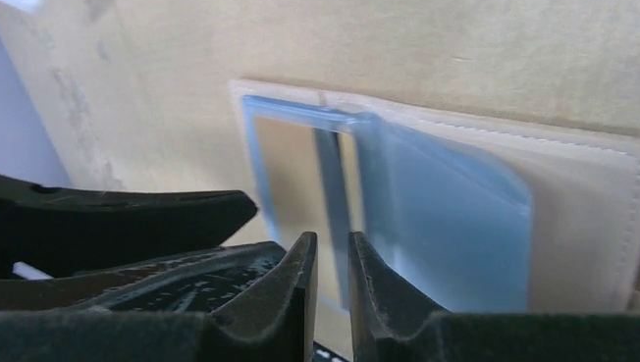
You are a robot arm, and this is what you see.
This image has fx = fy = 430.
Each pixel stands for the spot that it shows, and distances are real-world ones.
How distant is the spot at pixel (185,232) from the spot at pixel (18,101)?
55.4 cm
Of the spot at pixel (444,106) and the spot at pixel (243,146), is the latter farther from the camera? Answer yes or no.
yes
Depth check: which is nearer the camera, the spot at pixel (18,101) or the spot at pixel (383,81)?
the spot at pixel (383,81)
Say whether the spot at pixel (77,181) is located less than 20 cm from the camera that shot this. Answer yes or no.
no
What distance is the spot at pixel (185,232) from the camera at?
18.0 cm
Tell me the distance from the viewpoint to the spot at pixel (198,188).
27.8 cm
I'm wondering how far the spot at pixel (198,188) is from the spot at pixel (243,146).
7.9 cm
